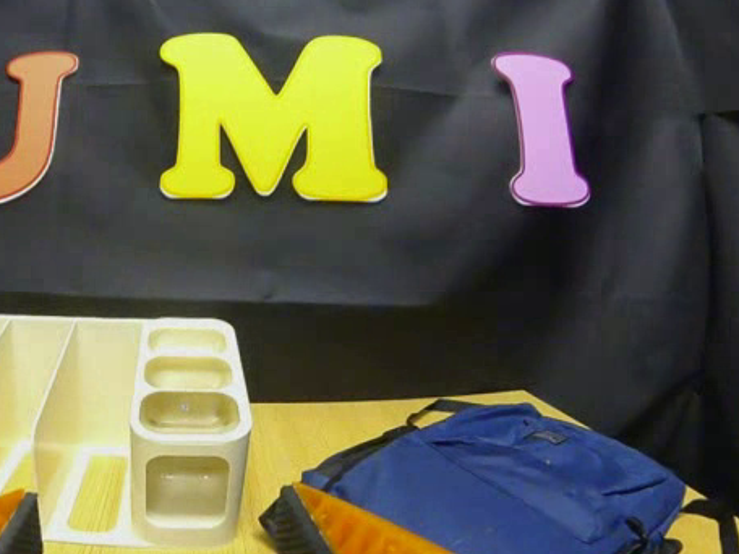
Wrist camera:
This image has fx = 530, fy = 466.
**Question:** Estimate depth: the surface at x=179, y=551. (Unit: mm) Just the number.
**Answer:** 346

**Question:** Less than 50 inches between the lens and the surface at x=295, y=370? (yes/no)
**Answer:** Yes

